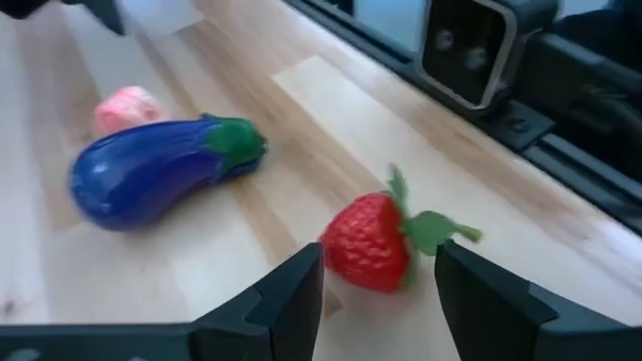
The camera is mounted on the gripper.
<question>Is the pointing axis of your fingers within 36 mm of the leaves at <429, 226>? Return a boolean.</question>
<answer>True</answer>
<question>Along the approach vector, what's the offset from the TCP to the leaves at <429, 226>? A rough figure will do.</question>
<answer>Roughly 8 mm</answer>
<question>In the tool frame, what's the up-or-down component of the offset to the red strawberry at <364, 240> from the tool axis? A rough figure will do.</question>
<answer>Up 5 mm</answer>
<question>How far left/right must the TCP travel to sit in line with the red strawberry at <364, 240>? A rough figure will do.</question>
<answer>Left 4 mm</answer>
